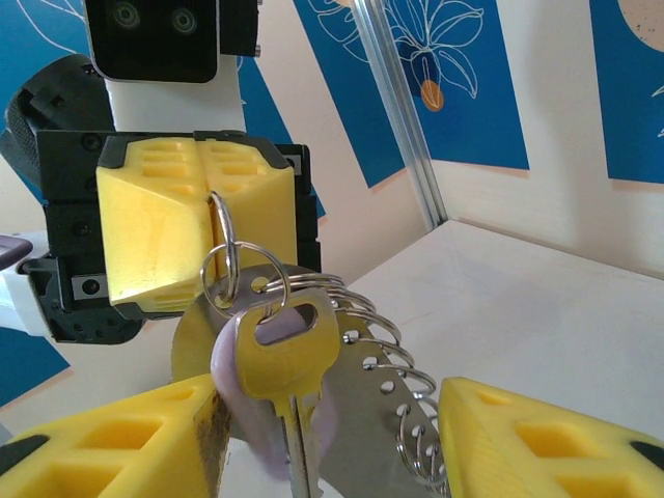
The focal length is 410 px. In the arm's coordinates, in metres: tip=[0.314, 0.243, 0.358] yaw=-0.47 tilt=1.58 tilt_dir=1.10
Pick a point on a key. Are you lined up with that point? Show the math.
Key: pixel (285, 348)
Going straight down, the gripper lands at: (335, 394)
Gap right in the image: about -0.005 m
Gap up in the image: about -0.001 m
Image right, in the arm's axes = (cos(yaw), sin(yaw)) = (cos(-0.47), sin(-0.47)) = (0.892, -0.453)
Image up, in the arm's axes = (-sin(yaw), cos(yaw)) = (0.453, 0.892)
Move = gap right * image right + gap up * image up = -0.005 * (0.892, -0.453) + (-0.001) * (0.453, 0.892) = (-0.005, 0.001) m
New position = tip + move = (0.314, 0.243) + (-0.005, 0.001) = (0.309, 0.244) m
Length of the move = sqrt((-0.005)^2 + 0.001^2) = 0.005 m
Lined up (within 0.02 m)? 0.005 < 0.02, so yes
